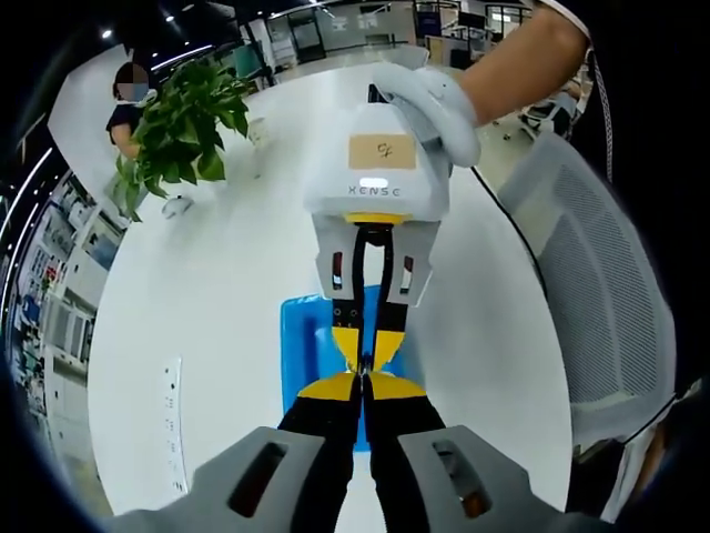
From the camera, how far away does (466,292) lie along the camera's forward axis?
28.1cm

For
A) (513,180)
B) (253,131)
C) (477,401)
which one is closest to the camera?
(477,401)

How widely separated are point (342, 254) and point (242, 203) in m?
0.398

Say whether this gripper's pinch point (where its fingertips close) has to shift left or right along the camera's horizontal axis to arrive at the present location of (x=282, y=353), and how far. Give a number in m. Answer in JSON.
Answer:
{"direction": "left", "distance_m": 0.084}

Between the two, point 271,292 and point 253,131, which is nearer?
point 271,292

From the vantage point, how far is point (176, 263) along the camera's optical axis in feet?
1.316

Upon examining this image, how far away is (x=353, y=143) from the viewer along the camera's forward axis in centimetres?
8.3

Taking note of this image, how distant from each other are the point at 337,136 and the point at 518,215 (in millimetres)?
386

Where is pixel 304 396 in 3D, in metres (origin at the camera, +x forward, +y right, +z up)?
(0.080, -0.022, -0.050)

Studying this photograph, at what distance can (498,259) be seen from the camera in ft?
0.969

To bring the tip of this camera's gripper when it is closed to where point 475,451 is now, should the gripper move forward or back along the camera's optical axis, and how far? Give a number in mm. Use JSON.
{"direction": "back", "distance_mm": 74}

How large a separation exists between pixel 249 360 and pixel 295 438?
0.896 feet

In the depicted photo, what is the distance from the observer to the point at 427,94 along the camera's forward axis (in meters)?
0.073

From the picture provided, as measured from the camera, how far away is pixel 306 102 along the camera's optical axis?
0.744 metres

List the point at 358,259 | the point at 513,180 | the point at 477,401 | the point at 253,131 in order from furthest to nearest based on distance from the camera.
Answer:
the point at 253,131 → the point at 513,180 → the point at 477,401 → the point at 358,259

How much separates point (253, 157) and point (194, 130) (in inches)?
11.76

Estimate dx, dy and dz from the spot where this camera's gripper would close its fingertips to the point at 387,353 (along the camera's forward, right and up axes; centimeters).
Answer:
(5.7, 1.8, -0.7)

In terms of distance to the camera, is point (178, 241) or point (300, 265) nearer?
point (300, 265)

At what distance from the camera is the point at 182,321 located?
12.76 inches

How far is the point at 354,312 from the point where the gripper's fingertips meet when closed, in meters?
0.060

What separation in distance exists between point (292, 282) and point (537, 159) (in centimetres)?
42.9

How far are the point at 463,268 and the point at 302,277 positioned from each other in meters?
0.226

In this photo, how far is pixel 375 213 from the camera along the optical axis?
9.6 centimetres

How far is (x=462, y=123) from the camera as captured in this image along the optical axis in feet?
0.249

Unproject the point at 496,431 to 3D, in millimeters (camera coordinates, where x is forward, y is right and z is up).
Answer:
(186, 156, -187)

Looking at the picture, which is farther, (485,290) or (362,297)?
(485,290)

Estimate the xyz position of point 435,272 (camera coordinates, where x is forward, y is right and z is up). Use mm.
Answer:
(303, 100, -6)
